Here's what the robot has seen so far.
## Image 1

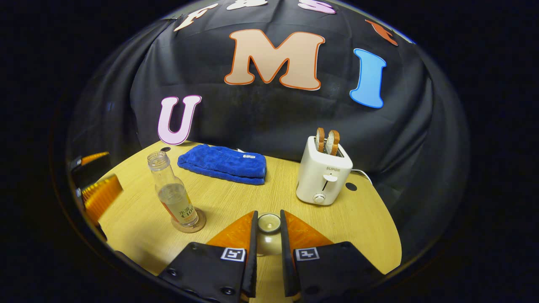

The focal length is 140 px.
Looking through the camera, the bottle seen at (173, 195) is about 182 millimetres away.
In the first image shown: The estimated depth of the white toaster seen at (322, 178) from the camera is 324 millimetres.
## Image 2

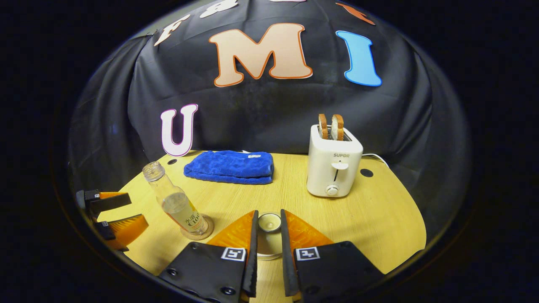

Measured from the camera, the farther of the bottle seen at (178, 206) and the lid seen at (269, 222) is the bottle.
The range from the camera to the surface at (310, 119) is 506 millimetres.
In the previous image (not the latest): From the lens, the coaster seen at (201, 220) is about 264 millimetres away.
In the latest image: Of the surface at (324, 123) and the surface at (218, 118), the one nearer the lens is the surface at (324, 123).
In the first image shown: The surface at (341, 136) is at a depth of 511 millimetres.
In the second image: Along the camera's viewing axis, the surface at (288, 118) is 525 millimetres out.
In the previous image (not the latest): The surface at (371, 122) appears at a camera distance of 432 millimetres.
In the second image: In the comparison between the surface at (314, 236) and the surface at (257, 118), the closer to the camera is the surface at (314, 236).
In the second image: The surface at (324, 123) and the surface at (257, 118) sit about 306 millimetres from each other.
